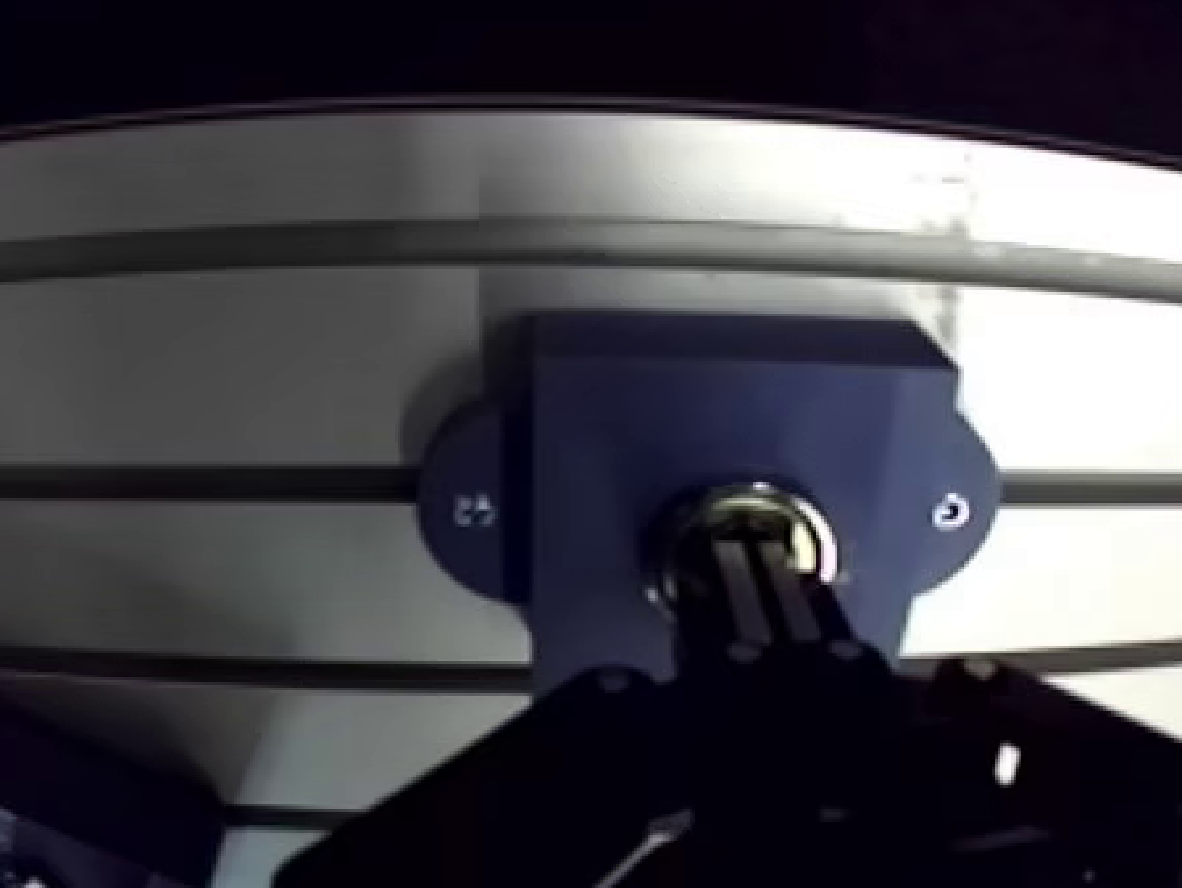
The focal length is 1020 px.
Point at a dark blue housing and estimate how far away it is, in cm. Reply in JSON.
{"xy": [617, 401], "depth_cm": 16.8}
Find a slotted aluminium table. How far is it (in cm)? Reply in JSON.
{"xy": [119, 351], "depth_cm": 18.5}
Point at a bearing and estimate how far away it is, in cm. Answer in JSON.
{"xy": [688, 525], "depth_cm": 17.3}
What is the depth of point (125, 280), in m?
0.179
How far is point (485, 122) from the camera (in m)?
0.168
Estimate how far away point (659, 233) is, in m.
0.183
